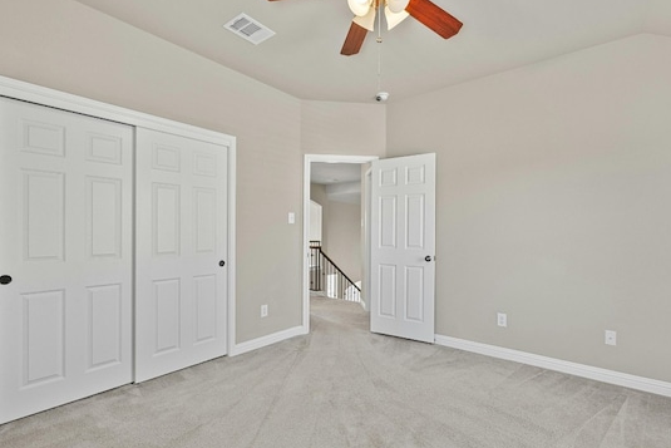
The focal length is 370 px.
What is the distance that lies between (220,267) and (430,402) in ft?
7.18

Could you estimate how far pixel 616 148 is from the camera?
2.86 m

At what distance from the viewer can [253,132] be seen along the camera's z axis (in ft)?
12.6

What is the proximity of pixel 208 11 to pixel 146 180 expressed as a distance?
4.40ft

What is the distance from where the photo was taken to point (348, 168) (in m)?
8.38

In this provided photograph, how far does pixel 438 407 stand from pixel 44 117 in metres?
3.25

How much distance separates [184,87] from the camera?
10.8ft

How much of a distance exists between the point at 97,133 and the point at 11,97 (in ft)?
1.60

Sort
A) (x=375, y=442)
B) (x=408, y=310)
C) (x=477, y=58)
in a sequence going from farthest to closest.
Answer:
(x=408, y=310), (x=477, y=58), (x=375, y=442)

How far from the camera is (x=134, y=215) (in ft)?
9.76

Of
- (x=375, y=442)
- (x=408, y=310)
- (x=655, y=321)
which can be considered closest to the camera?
(x=375, y=442)

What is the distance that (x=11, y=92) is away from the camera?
93.1 inches

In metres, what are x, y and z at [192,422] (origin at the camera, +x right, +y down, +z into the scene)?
(-0.90, 1.25, 2.37)

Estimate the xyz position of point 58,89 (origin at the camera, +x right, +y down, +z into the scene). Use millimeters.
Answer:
(-1828, -886, 2573)

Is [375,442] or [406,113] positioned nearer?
[375,442]

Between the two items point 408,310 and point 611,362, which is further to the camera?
point 408,310

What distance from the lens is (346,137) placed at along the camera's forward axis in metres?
4.41

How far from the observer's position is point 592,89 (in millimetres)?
2984

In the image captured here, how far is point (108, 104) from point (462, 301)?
3.53 metres

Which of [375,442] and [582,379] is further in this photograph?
[582,379]

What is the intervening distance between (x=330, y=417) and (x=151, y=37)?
10.3 feet

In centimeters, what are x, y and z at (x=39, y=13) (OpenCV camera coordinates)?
(-188, -134, 249)

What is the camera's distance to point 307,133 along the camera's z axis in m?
4.35
